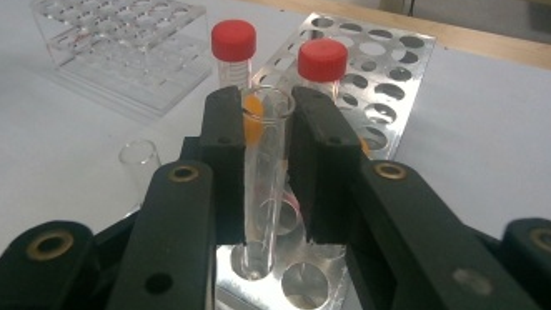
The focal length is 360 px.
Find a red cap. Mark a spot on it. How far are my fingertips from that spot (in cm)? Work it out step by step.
Where the fingertips would meet: at (267, 142), depth ≈ 11.2 cm
Red cap: at (233, 35), depth ≈ 16.5 cm
Forward = object depth − fingertip depth = 16.5 − 11.2 = 5.3 cm
Right of the fingertips ≈ -1.1 cm
Down from the fingertips ≈ -4.6 cm
Straight-line distance = √(forward² + right² + down²) = √(5.3² + (-1.1)² + (-4.6)²) = 7.1 cm
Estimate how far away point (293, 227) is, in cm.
16.3
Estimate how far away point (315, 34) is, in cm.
28.7
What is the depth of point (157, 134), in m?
0.314
